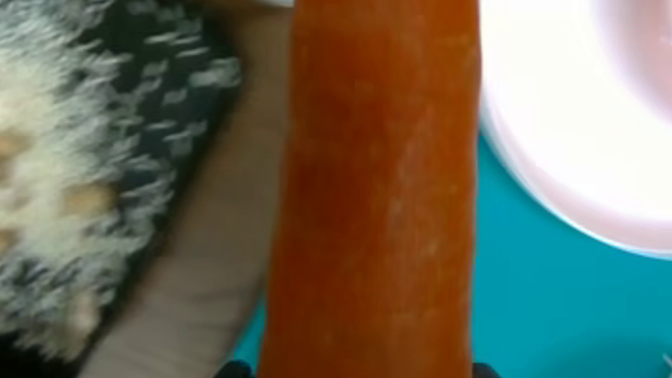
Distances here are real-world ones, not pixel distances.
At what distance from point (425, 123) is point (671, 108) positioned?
0.225 m

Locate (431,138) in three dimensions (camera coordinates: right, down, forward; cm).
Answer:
(1.2, -0.6, 7.6)

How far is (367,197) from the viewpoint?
0.246 ft

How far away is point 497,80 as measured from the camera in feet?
0.824

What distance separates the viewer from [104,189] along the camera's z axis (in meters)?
0.268

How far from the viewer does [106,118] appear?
264 mm

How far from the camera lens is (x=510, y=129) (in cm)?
25.5

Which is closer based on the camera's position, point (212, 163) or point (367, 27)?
point (367, 27)

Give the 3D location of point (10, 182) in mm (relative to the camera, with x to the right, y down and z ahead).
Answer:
(-139, -3, 267)

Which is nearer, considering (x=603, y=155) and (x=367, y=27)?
(x=367, y=27)

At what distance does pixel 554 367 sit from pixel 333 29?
248mm

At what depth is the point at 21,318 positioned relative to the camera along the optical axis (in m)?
0.278

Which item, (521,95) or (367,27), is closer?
(367,27)

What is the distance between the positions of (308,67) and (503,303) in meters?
0.221

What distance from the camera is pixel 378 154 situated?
0.245ft

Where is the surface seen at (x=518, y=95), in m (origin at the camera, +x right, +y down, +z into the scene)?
(0.077, -0.039, 0.254)

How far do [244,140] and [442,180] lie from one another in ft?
0.649

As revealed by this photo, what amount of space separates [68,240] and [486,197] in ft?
0.601

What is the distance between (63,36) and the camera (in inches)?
10.17

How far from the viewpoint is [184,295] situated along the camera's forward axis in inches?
10.91

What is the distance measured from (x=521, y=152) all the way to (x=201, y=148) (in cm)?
13.7
